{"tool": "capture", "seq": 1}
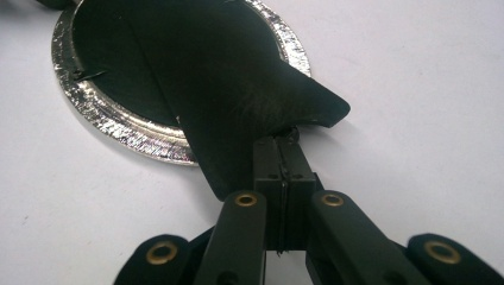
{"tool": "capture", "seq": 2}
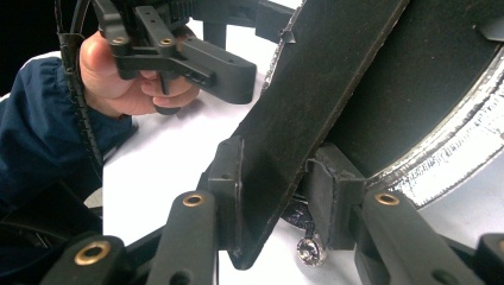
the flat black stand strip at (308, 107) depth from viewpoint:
9.1cm
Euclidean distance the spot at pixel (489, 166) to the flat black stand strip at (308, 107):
8.1cm
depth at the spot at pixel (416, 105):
9.1cm
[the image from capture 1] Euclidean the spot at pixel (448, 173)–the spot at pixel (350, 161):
4.5cm
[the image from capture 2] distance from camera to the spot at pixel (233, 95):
13.2cm
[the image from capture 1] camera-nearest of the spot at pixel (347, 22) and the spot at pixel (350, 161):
the spot at pixel (350, 161)
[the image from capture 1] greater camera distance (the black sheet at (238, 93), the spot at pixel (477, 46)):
the spot at pixel (477, 46)
